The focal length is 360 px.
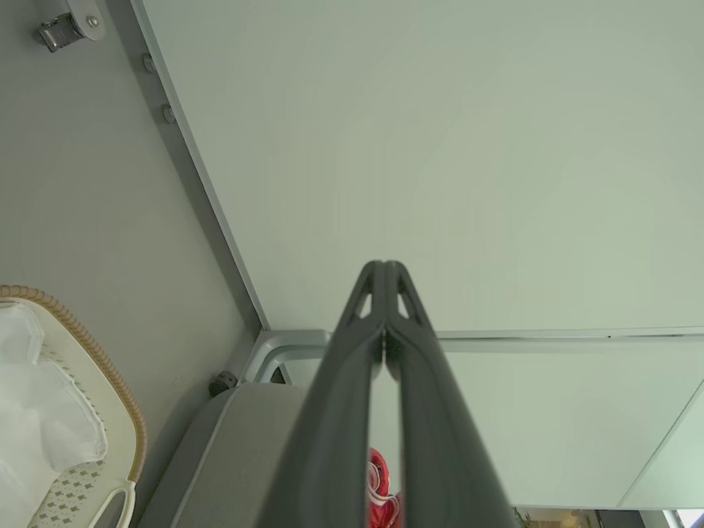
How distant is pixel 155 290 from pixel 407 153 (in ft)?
1.81

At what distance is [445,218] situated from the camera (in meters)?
0.72

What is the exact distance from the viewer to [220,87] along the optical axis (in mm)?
638

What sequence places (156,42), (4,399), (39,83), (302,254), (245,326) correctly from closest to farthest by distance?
(4,399)
(39,83)
(156,42)
(302,254)
(245,326)

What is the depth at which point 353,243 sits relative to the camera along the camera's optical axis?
0.77 m

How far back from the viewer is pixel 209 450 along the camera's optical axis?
67.1cm

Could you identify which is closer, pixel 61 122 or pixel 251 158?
pixel 61 122

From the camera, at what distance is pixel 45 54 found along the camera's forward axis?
0.53m

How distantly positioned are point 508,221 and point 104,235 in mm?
739

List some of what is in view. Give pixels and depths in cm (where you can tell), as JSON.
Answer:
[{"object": "pale wall panel", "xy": [490, 162], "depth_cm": 64.3}, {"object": "basket", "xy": [95, 360]}, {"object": "grey sofa", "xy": [235, 446], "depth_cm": 66.1}]

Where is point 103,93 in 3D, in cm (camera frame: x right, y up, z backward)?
(-40.7, 28.1, -59.9)

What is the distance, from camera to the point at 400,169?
2.218ft

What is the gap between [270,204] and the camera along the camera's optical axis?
0.75m

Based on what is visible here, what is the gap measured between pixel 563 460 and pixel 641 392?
0.36m

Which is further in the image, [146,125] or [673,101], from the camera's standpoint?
[146,125]

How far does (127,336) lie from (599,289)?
95.2cm

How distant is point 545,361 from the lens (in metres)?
0.84

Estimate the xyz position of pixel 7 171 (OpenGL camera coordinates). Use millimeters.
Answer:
(-458, 124, -479)
